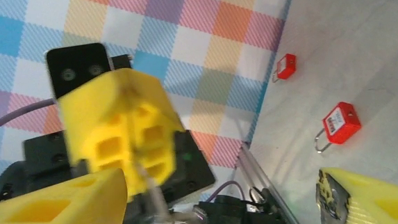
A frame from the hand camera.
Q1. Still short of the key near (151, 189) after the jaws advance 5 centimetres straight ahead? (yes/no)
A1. no

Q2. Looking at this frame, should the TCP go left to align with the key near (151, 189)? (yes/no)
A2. yes

